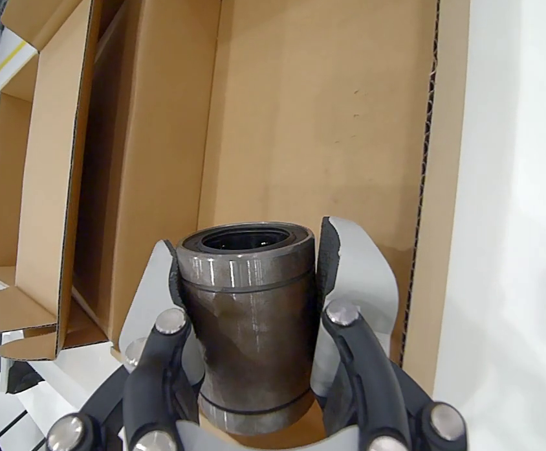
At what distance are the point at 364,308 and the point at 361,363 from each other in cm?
2.0

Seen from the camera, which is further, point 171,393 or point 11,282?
point 11,282

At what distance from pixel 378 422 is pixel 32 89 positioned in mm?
682

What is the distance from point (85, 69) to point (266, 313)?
0.21 meters

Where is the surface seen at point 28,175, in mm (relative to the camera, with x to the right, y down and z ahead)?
(-295, -61, 368)

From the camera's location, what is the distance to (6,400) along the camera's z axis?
107.22 inches

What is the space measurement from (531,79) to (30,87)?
2.195ft

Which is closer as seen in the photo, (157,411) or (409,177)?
(157,411)

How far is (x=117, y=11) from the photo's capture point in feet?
0.92

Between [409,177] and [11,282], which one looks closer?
[409,177]

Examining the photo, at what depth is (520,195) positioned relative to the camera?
0.446 ft

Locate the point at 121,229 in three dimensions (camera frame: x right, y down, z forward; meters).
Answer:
(-0.115, 0.003, 0.233)

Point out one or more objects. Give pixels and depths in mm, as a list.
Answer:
- dark steel sleeve (248, 331): 97 mm

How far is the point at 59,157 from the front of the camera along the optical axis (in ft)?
0.94

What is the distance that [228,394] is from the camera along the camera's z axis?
10.2cm

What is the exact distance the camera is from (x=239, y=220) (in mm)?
245

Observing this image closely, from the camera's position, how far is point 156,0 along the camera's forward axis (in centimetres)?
24.3

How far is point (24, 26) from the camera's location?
0.35 meters
